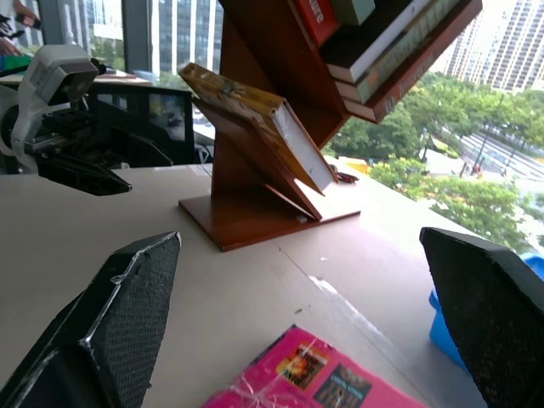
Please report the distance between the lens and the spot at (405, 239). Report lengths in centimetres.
55.6
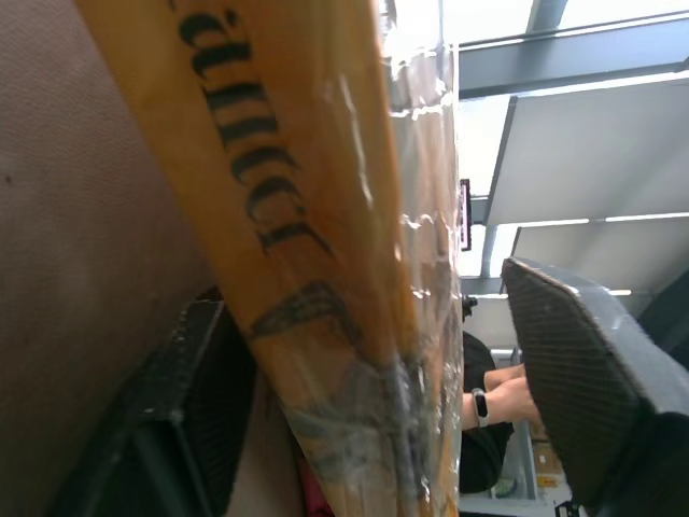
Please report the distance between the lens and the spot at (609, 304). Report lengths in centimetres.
7.1
